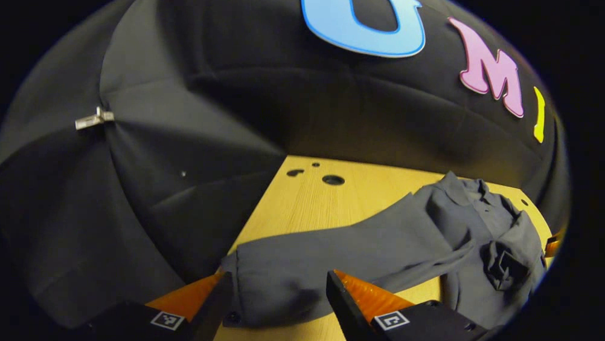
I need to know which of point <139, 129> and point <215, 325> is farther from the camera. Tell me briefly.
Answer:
Comparing point <139, 129> with point <215, 325>, the object at greater depth is point <139, 129>.
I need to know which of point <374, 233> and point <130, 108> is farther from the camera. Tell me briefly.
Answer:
Comparing point <374, 233> with point <130, 108>, the object at greater depth is point <130, 108>.
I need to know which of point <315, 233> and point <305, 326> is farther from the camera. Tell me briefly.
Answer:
Comparing point <315, 233> with point <305, 326>, the object at greater depth is point <315, 233>.
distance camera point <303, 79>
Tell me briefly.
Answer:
The range from the camera to point <303, 79> is 391 mm.
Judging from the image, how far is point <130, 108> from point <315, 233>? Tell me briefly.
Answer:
The actual distance between point <130, 108> and point <315, 233> is close to 534 mm.
